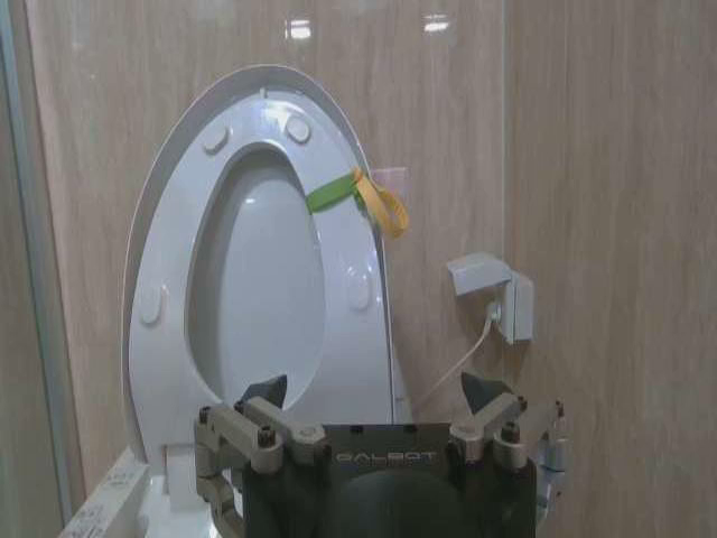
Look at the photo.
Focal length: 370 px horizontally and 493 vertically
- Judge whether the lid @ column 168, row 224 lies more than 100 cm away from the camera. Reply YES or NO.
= NO
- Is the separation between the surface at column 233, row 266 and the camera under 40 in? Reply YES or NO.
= YES
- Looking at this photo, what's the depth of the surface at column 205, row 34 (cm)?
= 83.5
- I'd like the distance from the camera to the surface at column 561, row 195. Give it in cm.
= 60.8
